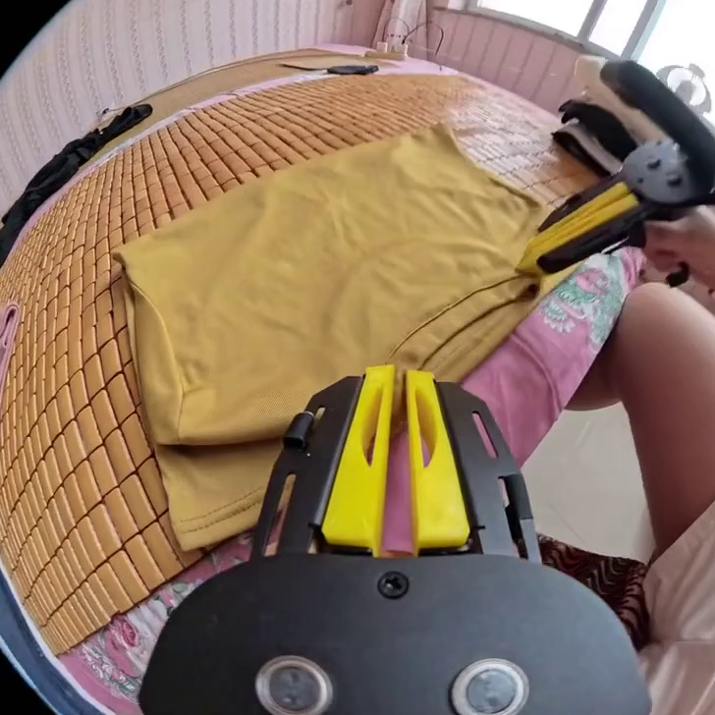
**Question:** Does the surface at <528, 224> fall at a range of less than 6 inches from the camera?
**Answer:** no

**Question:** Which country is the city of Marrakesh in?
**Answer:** Marrakesh is in Morocco.

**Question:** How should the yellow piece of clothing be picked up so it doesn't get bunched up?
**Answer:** Pinch it gently by two corners or along an edge and lift it slowly, keeping the fabric taut.

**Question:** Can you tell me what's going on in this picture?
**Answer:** Two black grippers with yellow tips are at a mustard-yellow garment laid out on a bed with a tiled mat and pink floral bedding, while a person sits beside it.

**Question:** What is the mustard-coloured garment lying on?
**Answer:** A brown tiled mat on the bed

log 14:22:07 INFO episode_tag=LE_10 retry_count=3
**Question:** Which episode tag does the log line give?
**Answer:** LE_10

